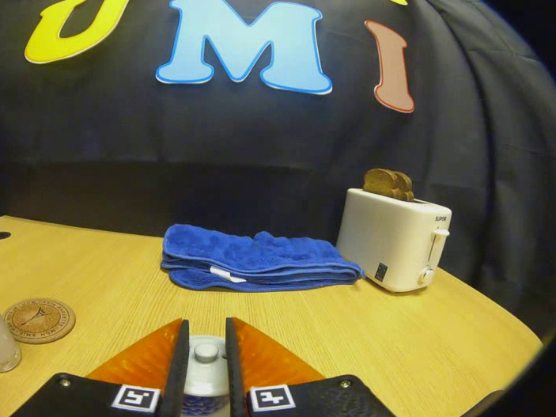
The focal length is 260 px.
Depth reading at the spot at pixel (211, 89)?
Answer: 0.488 m
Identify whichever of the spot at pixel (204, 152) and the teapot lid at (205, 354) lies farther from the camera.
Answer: the spot at pixel (204, 152)
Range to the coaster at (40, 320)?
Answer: 0.150 m
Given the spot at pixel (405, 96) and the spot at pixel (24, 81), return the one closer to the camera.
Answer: the spot at pixel (24, 81)
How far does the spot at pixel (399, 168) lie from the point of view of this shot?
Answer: 0.646 m
